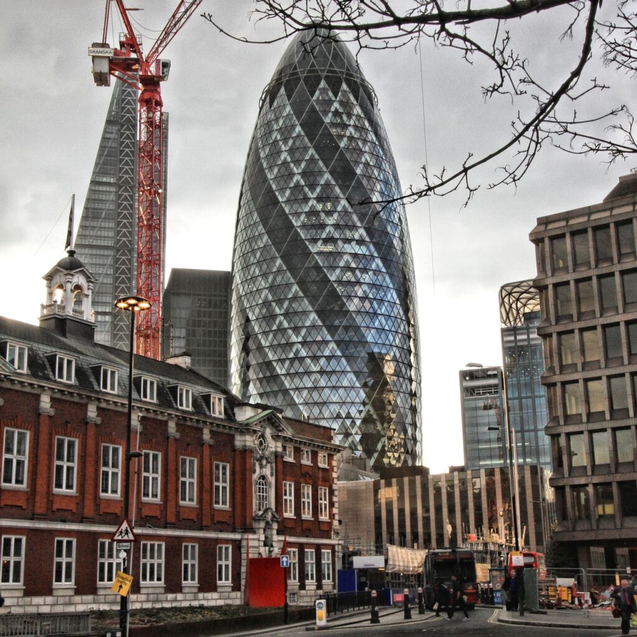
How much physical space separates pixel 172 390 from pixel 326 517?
57.9ft

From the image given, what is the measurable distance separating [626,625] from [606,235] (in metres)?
39.6

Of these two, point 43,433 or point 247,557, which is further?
point 247,557

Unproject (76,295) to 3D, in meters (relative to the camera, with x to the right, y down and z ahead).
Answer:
(-14.46, -1.40, 53.78)

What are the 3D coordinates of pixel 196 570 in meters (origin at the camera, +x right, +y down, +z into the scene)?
(-6.52, 13.52, 48.16)

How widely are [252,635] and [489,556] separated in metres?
45.3

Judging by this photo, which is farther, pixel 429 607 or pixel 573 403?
pixel 573 403

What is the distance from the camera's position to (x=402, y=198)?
8.21 meters

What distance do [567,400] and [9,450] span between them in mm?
37772

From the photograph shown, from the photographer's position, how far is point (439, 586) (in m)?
41.7

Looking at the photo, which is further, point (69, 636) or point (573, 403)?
point (573, 403)

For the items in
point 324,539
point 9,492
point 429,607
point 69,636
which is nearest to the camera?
point 69,636

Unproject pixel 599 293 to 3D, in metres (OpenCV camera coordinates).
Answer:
(19.07, -1.66, 60.88)

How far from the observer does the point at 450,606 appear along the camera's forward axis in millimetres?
38375

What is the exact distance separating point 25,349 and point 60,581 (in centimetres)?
1043

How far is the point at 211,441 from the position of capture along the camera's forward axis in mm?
50594

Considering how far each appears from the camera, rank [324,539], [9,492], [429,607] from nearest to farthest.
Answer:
[9,492], [429,607], [324,539]

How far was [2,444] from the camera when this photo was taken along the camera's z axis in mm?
38531

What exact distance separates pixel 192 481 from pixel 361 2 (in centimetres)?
4366

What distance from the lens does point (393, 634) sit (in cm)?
2755

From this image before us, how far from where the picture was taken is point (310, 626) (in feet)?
125

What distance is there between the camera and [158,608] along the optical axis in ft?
140

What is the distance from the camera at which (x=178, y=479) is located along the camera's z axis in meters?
47.7
